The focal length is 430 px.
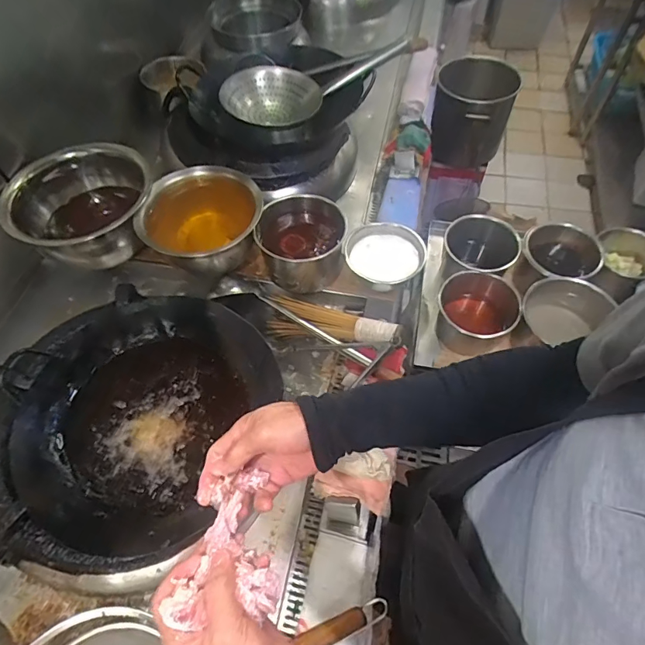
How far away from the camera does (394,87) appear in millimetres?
1272

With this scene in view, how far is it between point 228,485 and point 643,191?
1852 mm

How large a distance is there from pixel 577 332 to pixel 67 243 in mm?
1089

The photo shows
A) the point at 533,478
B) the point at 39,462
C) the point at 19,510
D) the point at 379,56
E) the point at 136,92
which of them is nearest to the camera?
the point at 533,478

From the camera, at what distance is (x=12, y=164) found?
100.4 cm

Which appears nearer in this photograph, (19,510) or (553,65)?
(19,510)

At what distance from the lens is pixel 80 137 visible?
4.308 feet

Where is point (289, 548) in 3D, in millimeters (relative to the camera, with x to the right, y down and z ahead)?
(-58, 396, 760)

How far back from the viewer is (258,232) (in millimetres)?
897

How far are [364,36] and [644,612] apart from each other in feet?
6.743

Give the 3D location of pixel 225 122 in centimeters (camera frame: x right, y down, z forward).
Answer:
(-24.3, -50.2, 109.1)

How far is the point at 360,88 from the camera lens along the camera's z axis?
111.0 cm

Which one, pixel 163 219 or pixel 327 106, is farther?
pixel 327 106

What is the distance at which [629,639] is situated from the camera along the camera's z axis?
8.41 inches

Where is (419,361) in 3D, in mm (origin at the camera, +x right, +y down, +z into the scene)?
(197, 79, 878)

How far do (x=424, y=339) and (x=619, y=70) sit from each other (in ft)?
5.445

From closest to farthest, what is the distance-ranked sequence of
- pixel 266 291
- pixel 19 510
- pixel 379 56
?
pixel 19 510 → pixel 266 291 → pixel 379 56

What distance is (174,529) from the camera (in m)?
0.670

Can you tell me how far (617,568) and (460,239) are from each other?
83.8 centimetres

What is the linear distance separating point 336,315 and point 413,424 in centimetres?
45.1

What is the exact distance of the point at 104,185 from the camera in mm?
1017

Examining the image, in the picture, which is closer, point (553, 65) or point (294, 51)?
point (294, 51)

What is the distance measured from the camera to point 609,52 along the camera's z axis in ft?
5.917
